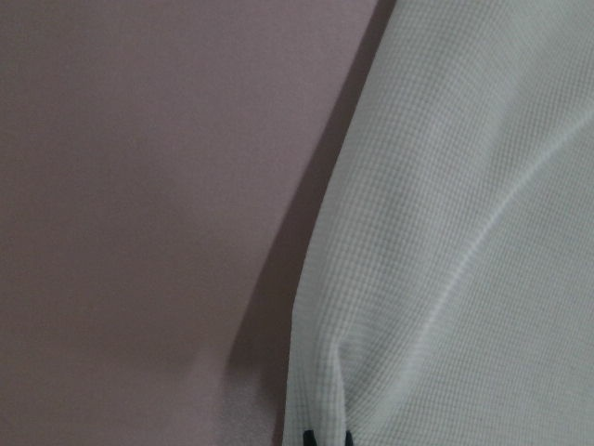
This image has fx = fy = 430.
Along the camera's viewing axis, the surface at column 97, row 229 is 141 millimeters out.
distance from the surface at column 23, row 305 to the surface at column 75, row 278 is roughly 17 millimeters
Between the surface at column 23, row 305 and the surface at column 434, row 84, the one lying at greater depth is the surface at column 434, row 84.
